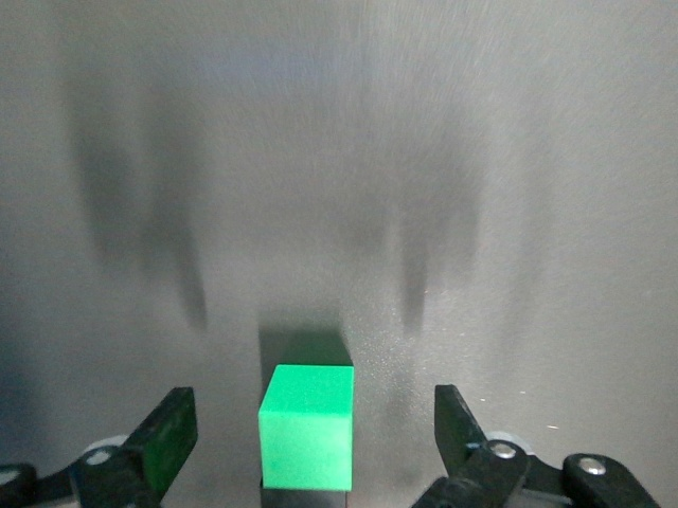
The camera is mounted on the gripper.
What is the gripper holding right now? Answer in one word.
Nothing
Of the green cube @ (307,425) and the spot at (360,261), which one is farther from the camera?
My answer is the spot at (360,261).
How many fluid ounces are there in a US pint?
There are 16 US fluid ounces in a US pint.
What depth would a depth sensor at the camera report for the spot at (446,466)?
I'd say 13.2 centimeters.
From the camera, how far is the spot at (161,403)?
Somewhere near 13.5 centimeters.
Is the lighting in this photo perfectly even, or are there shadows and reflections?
The lighting is uneven, with soft dark shadows or reflections showing on the grey surface.
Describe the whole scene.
A bright green block sits on a smooth, grey, slightly shiny surface near the bottom of the view. Black gripper fingers with silver screws come in from the lower left and lower right. The rest of the surface is mostly empty, apart from blurry dark streaks and a few tiny bright specks.
